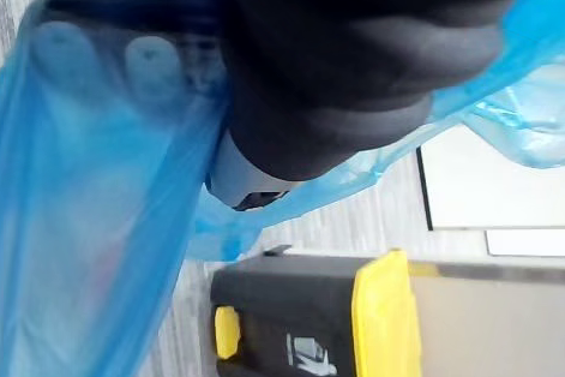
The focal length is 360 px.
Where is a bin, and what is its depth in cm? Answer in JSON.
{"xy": [318, 334], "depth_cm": 76.3}
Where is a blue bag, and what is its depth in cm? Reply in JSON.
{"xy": [13, 292], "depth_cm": 10.3}
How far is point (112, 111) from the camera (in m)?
0.099
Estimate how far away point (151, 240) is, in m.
0.104
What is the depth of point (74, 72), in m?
0.095
